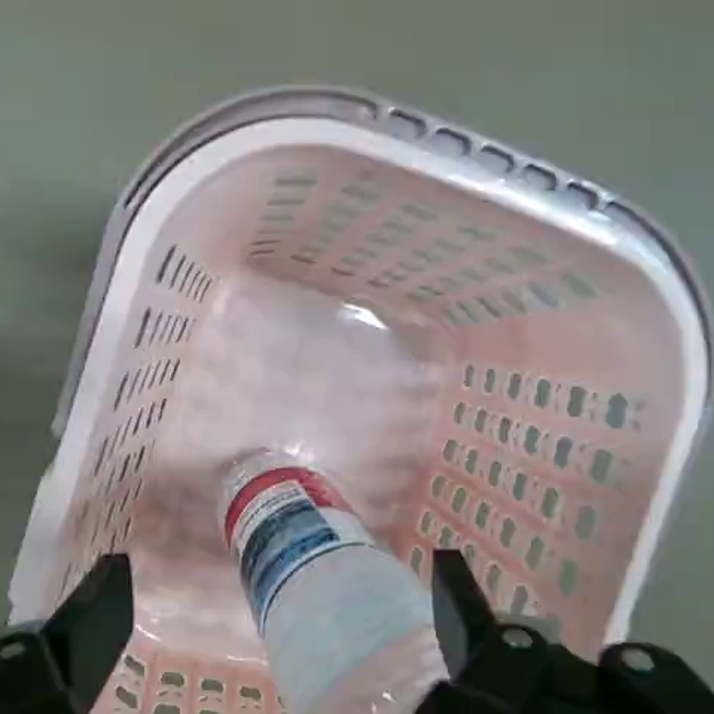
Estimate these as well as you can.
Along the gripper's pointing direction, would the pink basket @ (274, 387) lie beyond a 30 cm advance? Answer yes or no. no
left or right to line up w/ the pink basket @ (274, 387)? left
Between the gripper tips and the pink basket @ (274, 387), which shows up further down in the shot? the gripper tips
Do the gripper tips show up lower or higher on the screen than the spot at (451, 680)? higher
